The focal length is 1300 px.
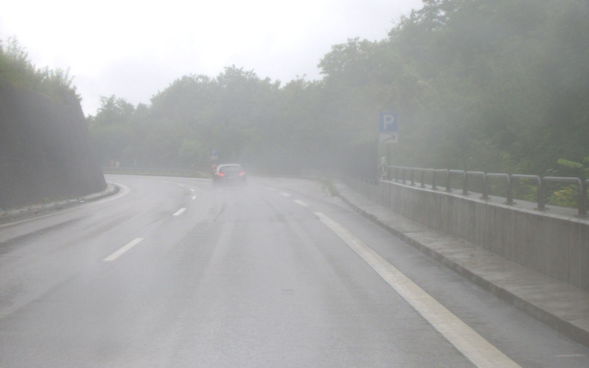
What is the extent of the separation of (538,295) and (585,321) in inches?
87.0

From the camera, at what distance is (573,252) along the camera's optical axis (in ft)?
46.4

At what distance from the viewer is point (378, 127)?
126 ft

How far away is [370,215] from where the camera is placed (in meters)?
38.7

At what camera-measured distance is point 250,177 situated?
233 feet

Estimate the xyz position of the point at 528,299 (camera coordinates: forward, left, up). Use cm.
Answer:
(1331, -238, -117)

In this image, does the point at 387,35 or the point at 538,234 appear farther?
the point at 387,35

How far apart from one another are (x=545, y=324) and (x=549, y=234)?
3672 mm

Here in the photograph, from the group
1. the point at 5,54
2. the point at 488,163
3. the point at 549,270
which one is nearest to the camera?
the point at 549,270

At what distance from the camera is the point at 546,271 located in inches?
605

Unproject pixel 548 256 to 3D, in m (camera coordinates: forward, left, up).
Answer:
(15.52, -3.02, -0.85)

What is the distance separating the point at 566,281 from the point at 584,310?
2.33 meters

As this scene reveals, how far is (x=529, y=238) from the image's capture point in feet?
54.8

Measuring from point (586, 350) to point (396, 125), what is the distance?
28.5 meters

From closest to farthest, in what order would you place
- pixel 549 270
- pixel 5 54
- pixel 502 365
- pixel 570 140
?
pixel 502 365 → pixel 549 270 → pixel 570 140 → pixel 5 54

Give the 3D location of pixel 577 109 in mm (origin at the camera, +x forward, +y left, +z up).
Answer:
(34719, -7523, 1971)

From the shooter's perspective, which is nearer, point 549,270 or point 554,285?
point 554,285

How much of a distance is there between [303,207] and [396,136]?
11.4 feet

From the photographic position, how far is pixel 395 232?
1510 inches

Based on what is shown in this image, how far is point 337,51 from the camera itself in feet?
127

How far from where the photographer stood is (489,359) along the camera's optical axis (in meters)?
10.0

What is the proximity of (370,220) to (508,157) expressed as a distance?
604cm

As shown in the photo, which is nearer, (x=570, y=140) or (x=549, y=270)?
(x=549, y=270)
